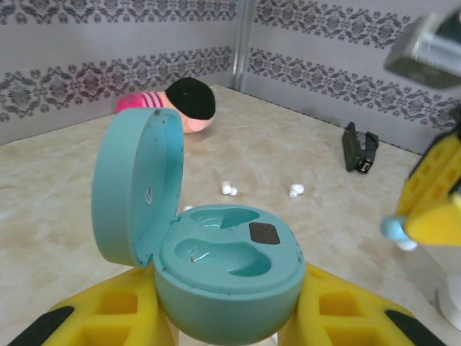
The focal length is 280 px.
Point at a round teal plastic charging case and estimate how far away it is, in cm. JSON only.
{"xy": [227, 249], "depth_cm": 8.0}
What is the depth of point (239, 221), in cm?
10.5
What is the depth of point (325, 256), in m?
0.328
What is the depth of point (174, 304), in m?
0.063
